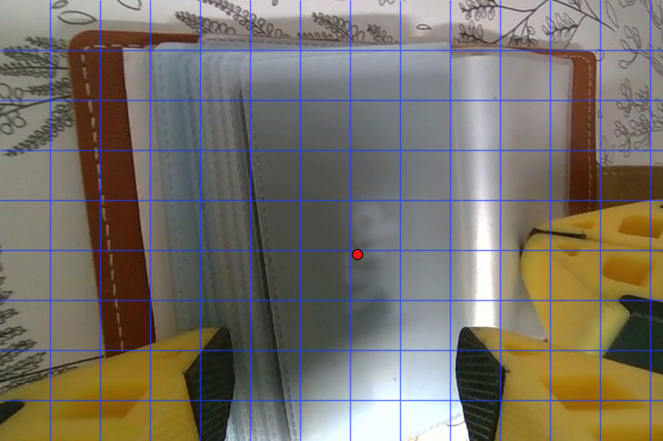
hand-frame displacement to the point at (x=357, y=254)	0.3 centimetres to the right, then 1.2 centimetres up, then 1.7 centimetres forward
